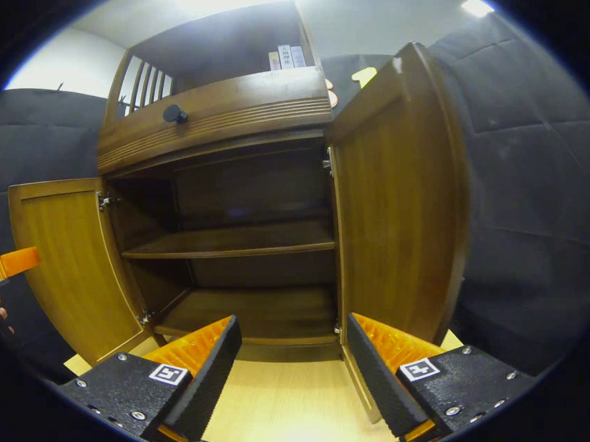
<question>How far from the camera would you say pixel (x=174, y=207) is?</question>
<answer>74.8 centimeters</answer>
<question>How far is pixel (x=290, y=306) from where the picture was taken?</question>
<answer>64.9 centimeters</answer>
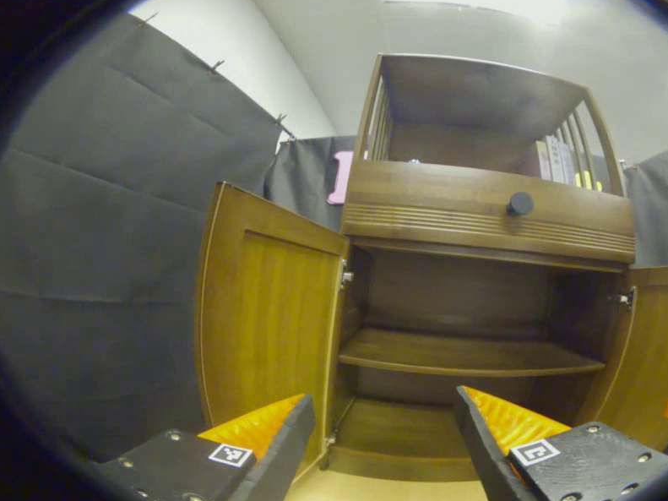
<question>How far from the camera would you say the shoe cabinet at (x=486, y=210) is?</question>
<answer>34.2 centimeters</answer>
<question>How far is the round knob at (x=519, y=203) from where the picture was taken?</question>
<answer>31.0 centimeters</answer>
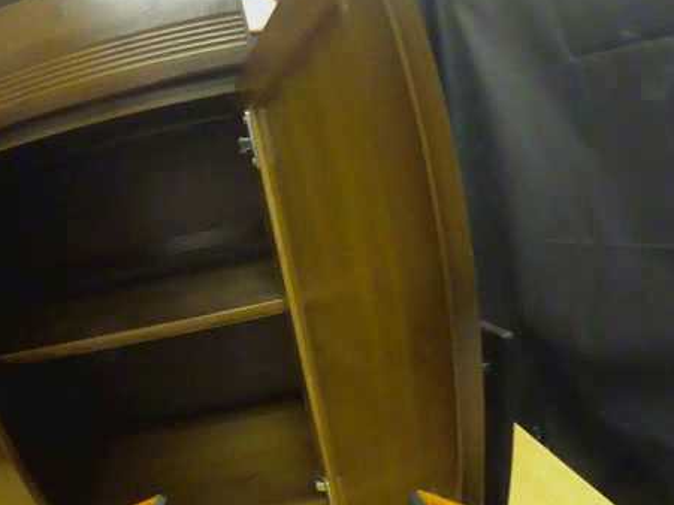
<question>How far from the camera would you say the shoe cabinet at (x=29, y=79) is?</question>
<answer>33.0 centimeters</answer>
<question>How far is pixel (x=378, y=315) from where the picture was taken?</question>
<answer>21.3 centimeters</answer>
